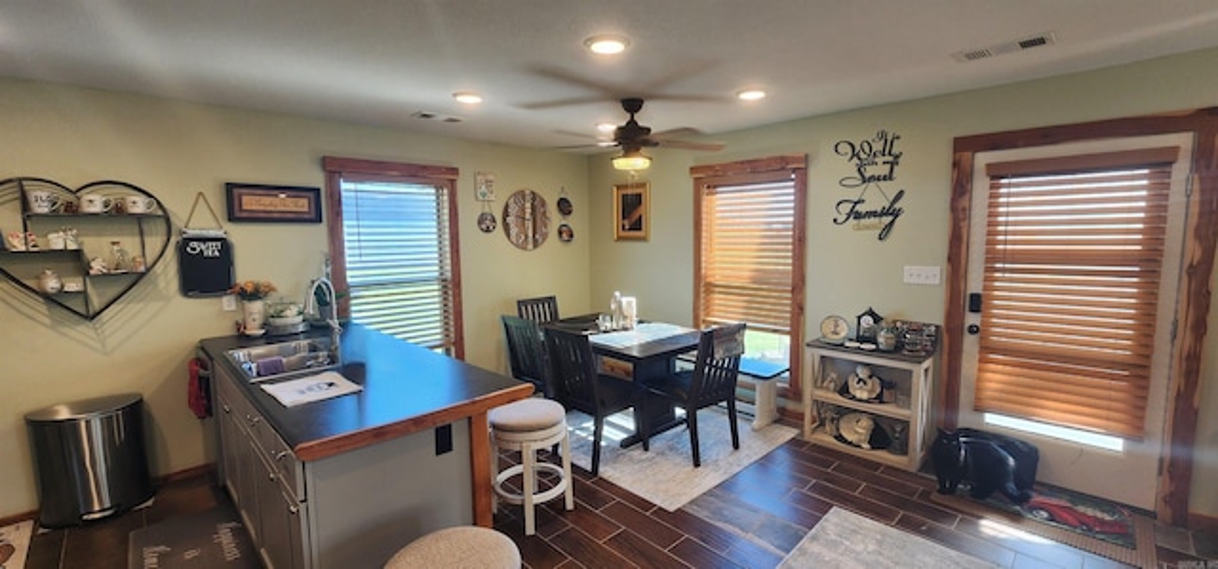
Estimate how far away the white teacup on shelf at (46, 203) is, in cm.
275.0
